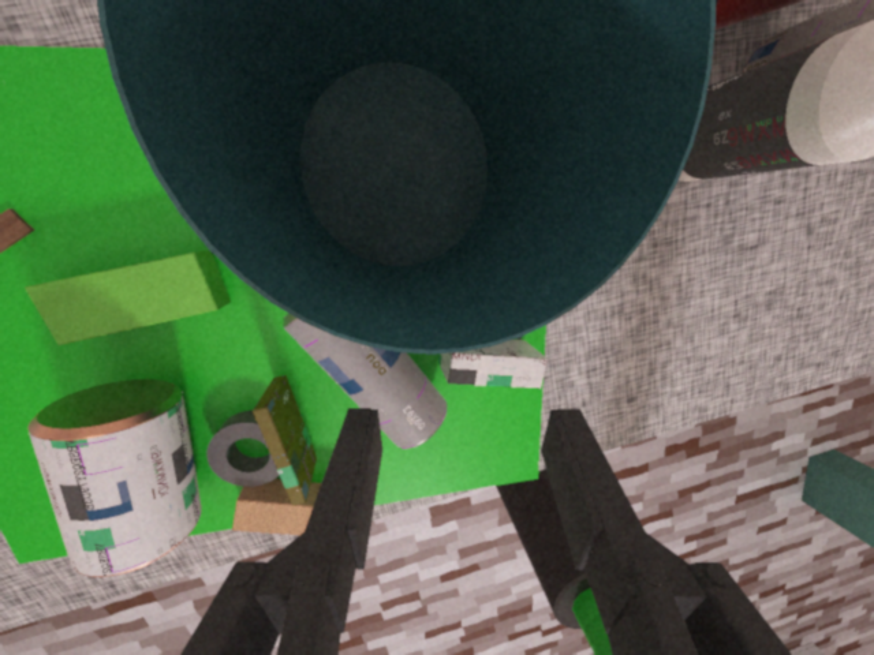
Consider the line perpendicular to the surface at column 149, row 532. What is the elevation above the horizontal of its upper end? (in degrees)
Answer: 50
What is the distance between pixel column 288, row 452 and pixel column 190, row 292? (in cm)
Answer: 12.7
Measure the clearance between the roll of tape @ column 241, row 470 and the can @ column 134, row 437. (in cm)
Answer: 0.9
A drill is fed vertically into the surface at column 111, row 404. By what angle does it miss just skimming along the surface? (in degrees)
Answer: 0
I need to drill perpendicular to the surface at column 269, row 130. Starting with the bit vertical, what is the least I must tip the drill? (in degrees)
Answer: 89
